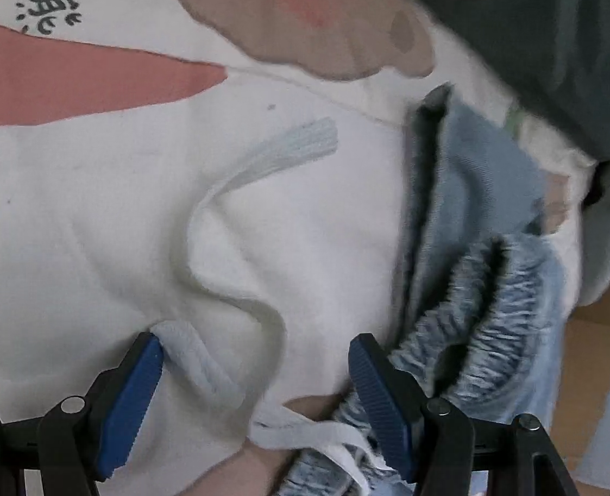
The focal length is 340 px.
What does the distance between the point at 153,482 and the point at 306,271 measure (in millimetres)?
120

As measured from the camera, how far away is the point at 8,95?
67 millimetres

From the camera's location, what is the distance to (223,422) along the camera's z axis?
125 mm

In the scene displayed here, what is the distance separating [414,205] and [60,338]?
18.1 cm

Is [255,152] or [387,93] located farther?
[387,93]

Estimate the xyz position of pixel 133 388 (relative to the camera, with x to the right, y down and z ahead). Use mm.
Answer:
(-47, 40, 79)

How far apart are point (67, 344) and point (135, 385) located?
0.108 feet

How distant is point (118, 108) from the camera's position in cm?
9.3

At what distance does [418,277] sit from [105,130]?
0.515 ft

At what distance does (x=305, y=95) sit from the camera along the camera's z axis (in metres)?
0.142

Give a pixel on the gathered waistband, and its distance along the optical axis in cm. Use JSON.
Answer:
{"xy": [461, 322], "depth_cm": 15.7}

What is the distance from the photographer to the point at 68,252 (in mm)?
87

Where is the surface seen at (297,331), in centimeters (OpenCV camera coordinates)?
(-0.3, 3.7, 14.5)

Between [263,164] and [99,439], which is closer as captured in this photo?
[99,439]

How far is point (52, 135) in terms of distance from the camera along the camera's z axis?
8.0 cm

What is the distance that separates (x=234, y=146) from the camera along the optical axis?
0.122m

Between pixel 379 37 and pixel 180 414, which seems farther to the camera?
pixel 379 37

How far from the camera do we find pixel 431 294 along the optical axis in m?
0.172
